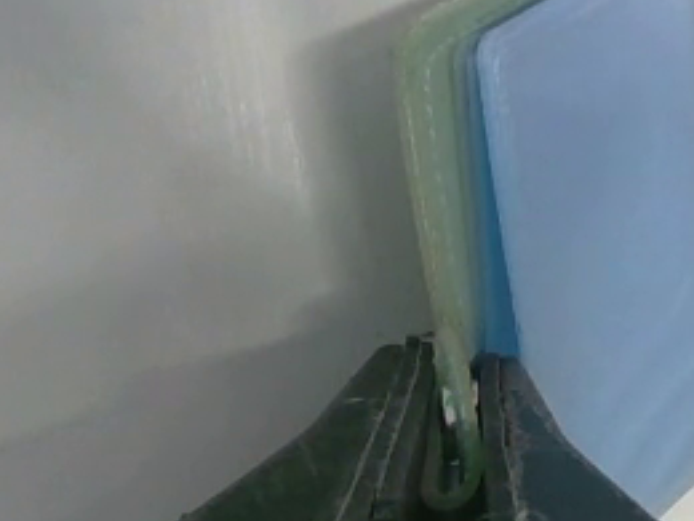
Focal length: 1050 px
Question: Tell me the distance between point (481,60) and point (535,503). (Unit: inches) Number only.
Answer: 2.5

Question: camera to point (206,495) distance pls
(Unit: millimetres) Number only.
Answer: 157

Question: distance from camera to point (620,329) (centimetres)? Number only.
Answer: 15.6

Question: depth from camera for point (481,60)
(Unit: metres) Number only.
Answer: 0.130

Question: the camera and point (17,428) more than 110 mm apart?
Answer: Yep

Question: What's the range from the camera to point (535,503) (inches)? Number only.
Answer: 3.4

